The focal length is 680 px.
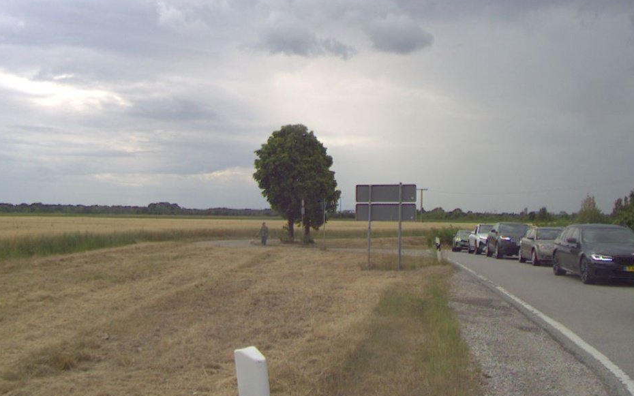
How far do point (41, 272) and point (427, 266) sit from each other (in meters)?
12.2

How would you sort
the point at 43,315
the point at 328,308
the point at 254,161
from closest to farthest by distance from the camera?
the point at 43,315 < the point at 328,308 < the point at 254,161

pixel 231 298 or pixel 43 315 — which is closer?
pixel 43 315

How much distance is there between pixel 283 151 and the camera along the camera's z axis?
46627 millimetres

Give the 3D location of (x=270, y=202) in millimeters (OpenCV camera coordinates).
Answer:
(-3399, 329, 48458)

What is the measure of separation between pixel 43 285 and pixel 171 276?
4.38 meters

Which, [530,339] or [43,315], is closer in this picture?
[530,339]

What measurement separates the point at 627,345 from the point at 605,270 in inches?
355

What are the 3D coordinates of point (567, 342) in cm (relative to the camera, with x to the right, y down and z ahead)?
(324, 182, 917)

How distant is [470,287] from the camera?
15.9 metres

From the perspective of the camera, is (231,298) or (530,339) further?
(231,298)

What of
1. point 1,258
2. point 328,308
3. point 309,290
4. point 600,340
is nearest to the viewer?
point 600,340

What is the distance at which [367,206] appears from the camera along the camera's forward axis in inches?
952

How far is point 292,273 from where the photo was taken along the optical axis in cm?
2071

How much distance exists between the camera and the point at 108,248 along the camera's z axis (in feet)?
105

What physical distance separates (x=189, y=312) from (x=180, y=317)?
0.69 m

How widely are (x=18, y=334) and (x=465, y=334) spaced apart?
6058 millimetres

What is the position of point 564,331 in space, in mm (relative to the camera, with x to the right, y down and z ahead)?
(3423, 1799, 9809)

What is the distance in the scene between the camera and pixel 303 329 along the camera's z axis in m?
9.79

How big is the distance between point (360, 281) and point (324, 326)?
8166mm

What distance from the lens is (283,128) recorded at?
49.1m

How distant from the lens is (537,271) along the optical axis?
2058 cm

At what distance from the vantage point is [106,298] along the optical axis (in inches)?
532
